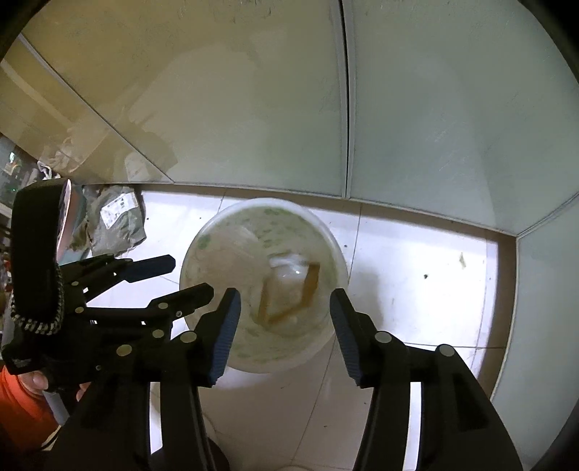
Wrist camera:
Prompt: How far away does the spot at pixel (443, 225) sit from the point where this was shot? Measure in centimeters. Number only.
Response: 33.3

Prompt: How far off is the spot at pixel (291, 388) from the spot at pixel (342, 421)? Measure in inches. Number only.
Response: 4.5

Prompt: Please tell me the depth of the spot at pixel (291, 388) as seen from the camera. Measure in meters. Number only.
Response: 0.324

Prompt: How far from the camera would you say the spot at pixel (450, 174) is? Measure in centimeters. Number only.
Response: 16.2

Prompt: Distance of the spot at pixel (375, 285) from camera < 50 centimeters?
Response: Yep

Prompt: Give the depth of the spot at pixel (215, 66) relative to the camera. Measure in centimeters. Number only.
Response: 11.9

